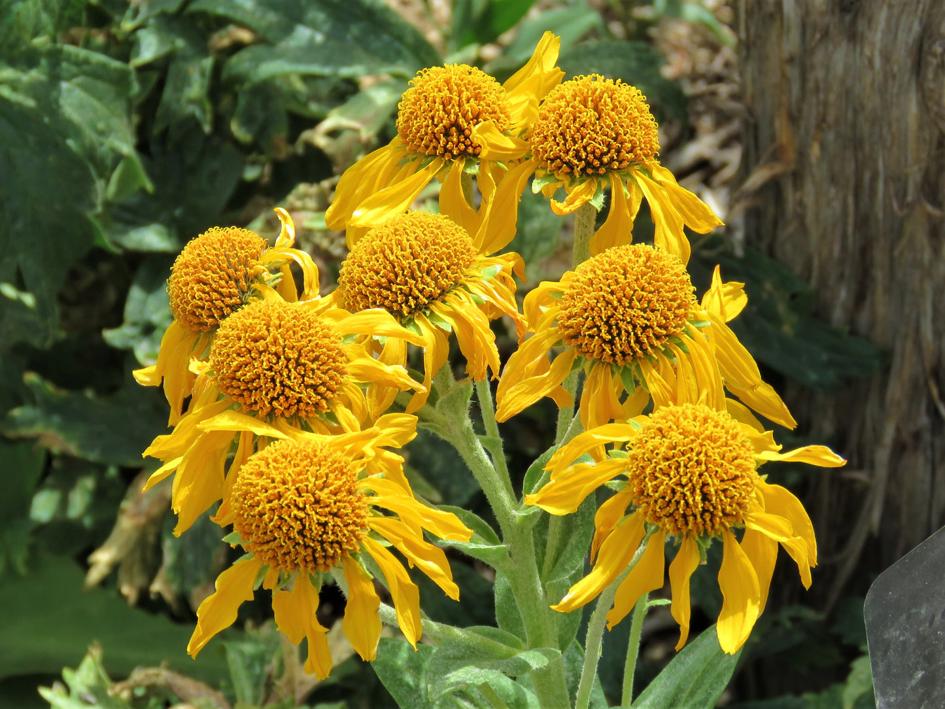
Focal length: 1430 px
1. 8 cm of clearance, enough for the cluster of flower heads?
No.
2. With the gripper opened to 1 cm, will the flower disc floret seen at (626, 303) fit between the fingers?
No.
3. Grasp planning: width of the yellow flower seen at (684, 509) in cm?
5
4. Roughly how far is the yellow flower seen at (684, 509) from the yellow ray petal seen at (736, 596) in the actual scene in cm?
2
